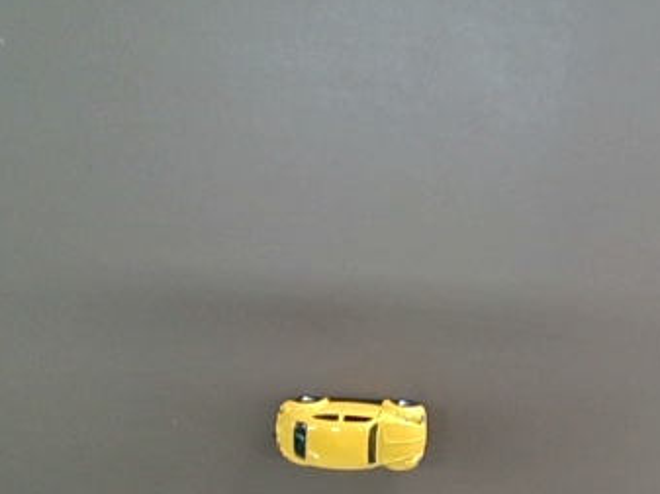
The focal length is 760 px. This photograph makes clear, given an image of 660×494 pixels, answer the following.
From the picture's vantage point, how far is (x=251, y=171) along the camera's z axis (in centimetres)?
53.3

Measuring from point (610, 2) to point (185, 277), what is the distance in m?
0.35

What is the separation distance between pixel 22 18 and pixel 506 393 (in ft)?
1.37

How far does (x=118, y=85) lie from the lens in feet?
1.75

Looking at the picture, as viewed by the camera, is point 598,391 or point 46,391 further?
point 46,391

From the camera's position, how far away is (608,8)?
0.50 meters

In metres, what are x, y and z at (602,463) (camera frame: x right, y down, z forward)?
(0.200, 0.160, 0.535)

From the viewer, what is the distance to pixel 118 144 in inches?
21.24

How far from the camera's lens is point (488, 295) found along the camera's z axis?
0.53 m

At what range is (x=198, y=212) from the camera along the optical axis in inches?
21.28

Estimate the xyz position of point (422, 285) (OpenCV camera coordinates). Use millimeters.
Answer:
(66, 27, 532)

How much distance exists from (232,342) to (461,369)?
6.46 inches

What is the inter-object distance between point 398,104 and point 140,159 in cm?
18.0

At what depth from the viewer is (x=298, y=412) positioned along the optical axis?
0.53m

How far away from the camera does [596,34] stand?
0.50m

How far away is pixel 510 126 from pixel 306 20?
0.507 ft

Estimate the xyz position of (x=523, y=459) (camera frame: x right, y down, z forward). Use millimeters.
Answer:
(142, 156, 540)

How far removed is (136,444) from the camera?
1.853 feet

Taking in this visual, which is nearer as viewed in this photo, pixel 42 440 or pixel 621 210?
pixel 621 210

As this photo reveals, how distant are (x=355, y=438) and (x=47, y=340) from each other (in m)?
0.23
